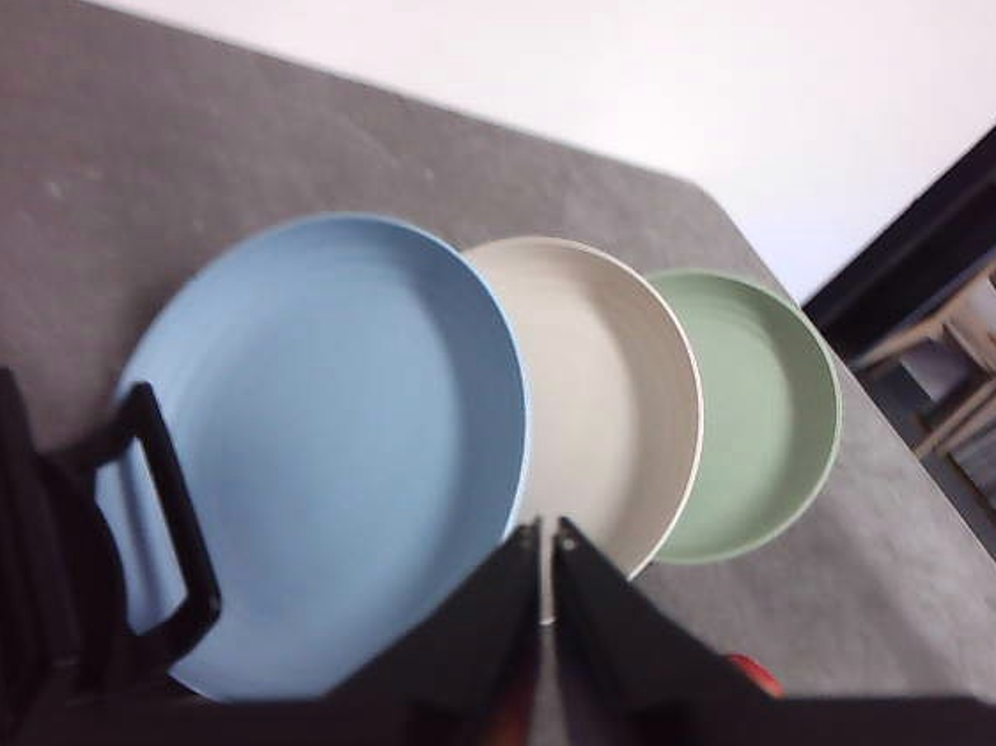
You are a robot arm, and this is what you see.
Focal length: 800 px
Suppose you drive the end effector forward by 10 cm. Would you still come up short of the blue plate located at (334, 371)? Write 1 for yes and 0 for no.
1
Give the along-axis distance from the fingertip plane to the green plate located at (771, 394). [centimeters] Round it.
Around 38 cm forward.
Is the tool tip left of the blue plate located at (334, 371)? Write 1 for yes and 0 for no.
0
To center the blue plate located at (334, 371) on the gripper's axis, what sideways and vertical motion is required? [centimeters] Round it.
In the end effector's frame, pointing the fingers straight at the blue plate located at (334, 371) calls for a shift of 10 cm to the left and 5 cm down.
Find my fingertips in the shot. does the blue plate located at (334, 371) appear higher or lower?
The blue plate located at (334, 371) is higher in the shot.
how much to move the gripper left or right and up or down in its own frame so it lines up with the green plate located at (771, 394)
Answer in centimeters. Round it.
Move 15 cm to the right and 12 cm down.
